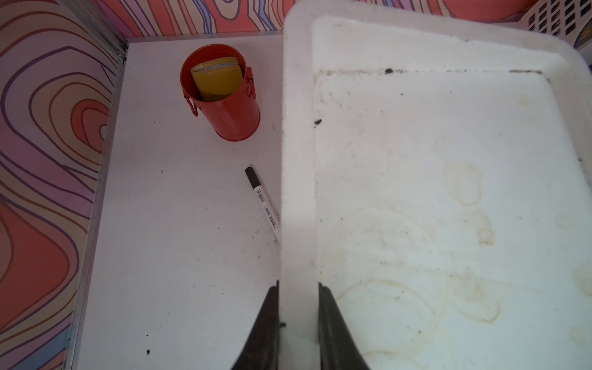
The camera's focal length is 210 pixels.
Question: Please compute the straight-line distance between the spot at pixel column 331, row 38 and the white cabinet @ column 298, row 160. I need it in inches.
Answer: Roughly 3.1 inches.

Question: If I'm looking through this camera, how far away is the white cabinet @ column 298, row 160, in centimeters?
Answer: Roughly 9.5 centimeters from the viewpoint.

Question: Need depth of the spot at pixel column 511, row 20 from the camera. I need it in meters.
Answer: That's 0.466 meters.

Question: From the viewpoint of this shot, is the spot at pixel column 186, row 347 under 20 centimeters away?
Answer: No.

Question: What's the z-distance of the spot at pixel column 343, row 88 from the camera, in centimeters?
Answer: The depth is 13.3 centimeters.

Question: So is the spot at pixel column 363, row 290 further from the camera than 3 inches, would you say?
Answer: Yes.

